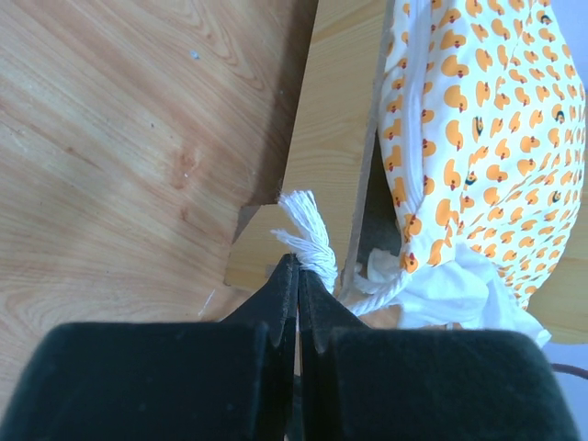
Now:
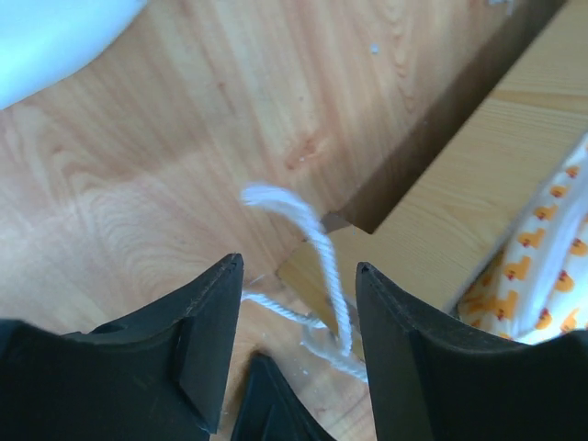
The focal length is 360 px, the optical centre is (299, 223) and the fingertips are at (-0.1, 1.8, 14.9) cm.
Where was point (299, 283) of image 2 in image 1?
[249, 279]
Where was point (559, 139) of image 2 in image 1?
[371, 43]
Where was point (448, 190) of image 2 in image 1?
[315, 131]
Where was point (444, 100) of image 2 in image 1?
[286, 65]
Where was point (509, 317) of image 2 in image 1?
[404, 199]
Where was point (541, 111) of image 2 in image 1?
[350, 30]
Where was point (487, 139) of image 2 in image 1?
[323, 75]
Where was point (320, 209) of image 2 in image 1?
[230, 208]
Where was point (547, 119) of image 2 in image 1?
[357, 34]
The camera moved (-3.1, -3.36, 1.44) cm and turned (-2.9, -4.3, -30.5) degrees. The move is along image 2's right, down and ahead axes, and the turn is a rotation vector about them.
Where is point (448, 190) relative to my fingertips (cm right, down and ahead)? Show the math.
In image 1: (315, 131)
Lens distortion: small
Without the rotation = (315, 131) rotated by (2.9, 4.3, 30.5) degrees = (392, 140)
Parallax in x = 392 - 448 = -56 px
Pixels from centre = 392 - 299 = 93 px
Depth = (focal length * move right - pixels from centre * move ahead) / parallax = (360 * (-3.1) - 93 * 1.44) / (-56) = (-1116 - 133.92) / (-56) = -1249.92 / (-56) = 22.3 cm
Right of the camera = (x - centre x) * depth / focal length = (448 - 299) * 22.3 / 360 = 9.2 cm
Down from the camera = (y - centre y) * depth / focal length = (190 - 223) * 22.3 / 360 = -2.0 cm
Offset = (right, down, depth) - fingertips = (9.2, -2.0, 22.3) - (-0.1, 1.8, 14.9) = (9.3, -3.8, 7.4) cm
If I closed now, would that point be between the fingertips? no
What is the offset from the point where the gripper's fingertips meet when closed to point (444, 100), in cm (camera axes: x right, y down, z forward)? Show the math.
In image 1: (286, 65)
Lens distortion: small
Without the rotation = (286, 65) rotated by (2.9, 4.3, 30.5) degrees = (401, 65)
Parallax in x = 401 - 444 = -43 px
Pixels from centre = 401 - 299 = 102 px
Depth = (focal length * move right - pixels from centre * move ahead) / parallax = (360 * (-3.1) - 102 * 1.44) / (-43) = (-1116 - 146.88) / (-43) = -1262.88 / (-43) = 29.4 cm
Right of the camera ~ 12.0 cm
Down from the camera ~ -10.2 cm
Offset = (right, down, depth) - fingertips = (12.0, -10.2, 29.4) - (-0.1, 1.8, 14.9) = (12.1, -12.0, 14.5) cm
If I closed now, would that point be between the fingertips? no
